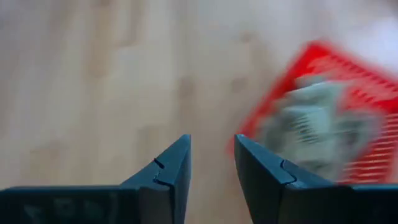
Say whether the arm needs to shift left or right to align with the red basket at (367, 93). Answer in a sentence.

The red basket at (367, 93) is positioned to the gripper's right.

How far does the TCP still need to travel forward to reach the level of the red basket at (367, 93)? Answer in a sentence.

Counting only the direction the gripper points, the red basket at (367, 93) is ahead of the jaw tips by 10.4 cm.

